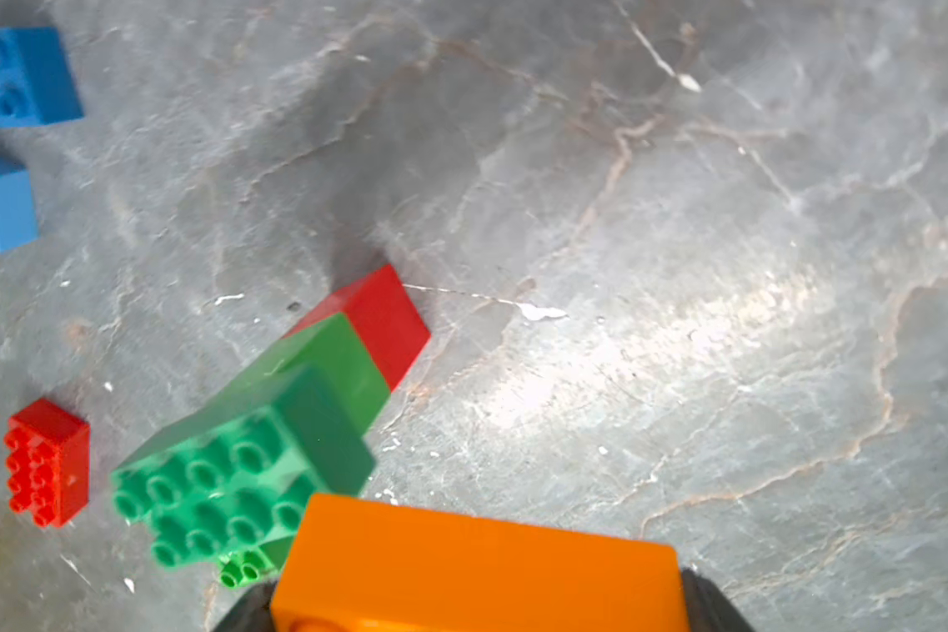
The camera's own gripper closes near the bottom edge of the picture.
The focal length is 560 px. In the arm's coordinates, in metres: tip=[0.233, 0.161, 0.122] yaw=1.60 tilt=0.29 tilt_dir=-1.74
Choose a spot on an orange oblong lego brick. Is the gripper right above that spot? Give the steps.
Orange oblong lego brick: pixel (480, 616)
Going straight down, the gripper lands at: (485, 612)
Offset right in the picture ≈ 0.001 m
Offset up in the picture ≈ 0.010 m
Picture right, in the arm's axes = (cos(yaw), sin(yaw)) = (cos(1.60), sin(1.60)) = (-0.029, 1.000)
Picture up, in the arm's axes = (-sin(yaw), cos(yaw)) = (-1.000, -0.029)
Move = offset right × picture right + offset up × picture up = 0.001 × (-0.029, 1.000) + 0.010 × (-1.000, -0.029) = (-0.010, 0.001) m
New position = tip + move = (0.233, 0.161) + (-0.010, 0.001) = (0.223, 0.162) m
Distance to move = √((-0.010)² + 0.001²) = 0.010 m
Lined up (within 0.02 m)? 0.010 < 0.02, so yes
